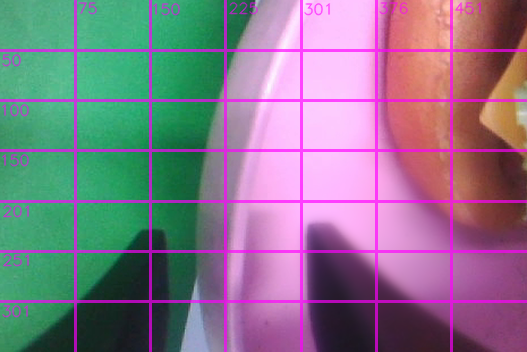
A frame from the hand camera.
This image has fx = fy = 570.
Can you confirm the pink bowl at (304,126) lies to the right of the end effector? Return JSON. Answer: {"answer": true}
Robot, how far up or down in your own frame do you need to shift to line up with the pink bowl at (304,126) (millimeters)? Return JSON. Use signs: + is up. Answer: {"up_mm": 16}
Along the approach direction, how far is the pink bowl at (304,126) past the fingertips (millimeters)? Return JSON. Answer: {"answer_mm": 40}
